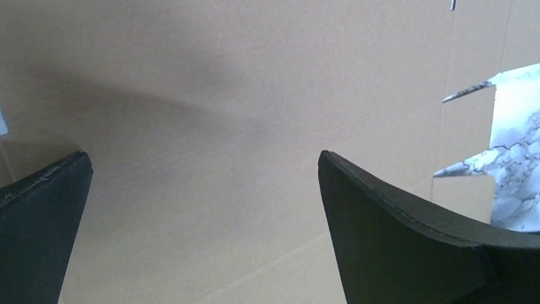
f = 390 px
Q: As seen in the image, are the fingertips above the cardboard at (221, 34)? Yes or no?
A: No.
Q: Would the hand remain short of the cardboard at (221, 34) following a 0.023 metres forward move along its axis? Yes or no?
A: Yes.
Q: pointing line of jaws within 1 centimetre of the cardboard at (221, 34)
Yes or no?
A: No.
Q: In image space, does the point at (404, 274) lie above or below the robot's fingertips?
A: Below.
